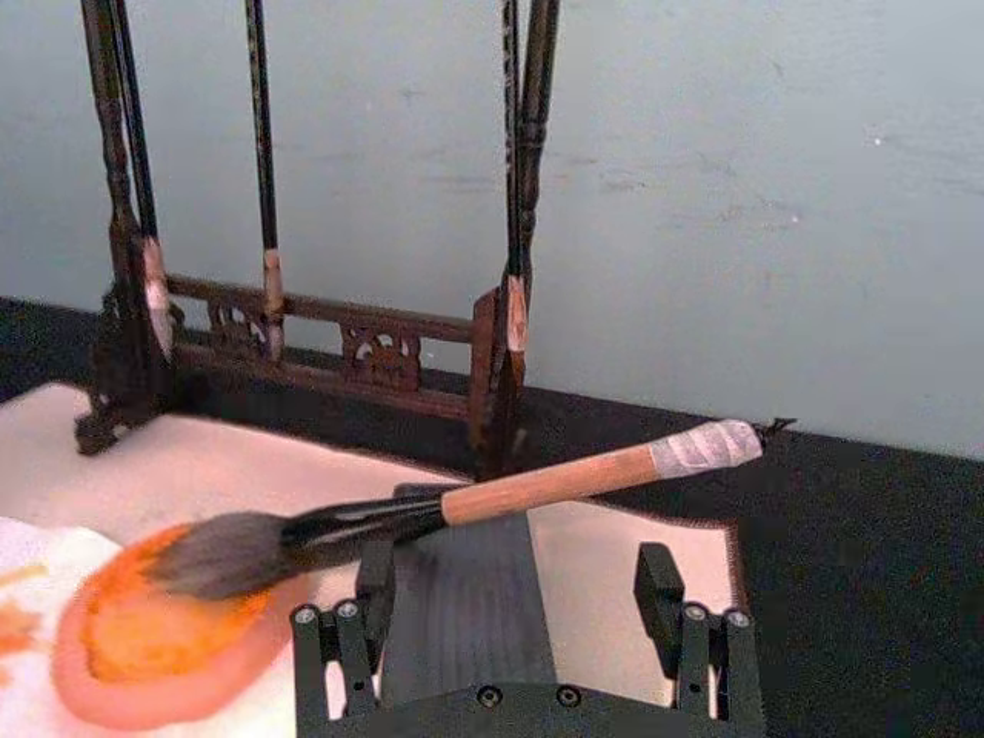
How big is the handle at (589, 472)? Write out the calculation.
Actual size ≈ 11.1 cm
Edges: (442, 504), (759, 436)
Size in pixels = √((759 - 442)² + (504 - 436)²) = 324 px
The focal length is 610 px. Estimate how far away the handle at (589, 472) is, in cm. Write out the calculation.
Distance = focal length × actual size / size in pixels = 610 × 11.1 / 324 = 20.9 cm
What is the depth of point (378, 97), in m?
0.456
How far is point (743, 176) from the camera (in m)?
0.406
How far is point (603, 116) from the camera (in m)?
0.417
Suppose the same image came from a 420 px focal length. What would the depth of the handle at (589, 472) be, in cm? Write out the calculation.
Distance = focal length × actual size / size in pixels = 420 × 11.1 / 324 = 14.4 cm
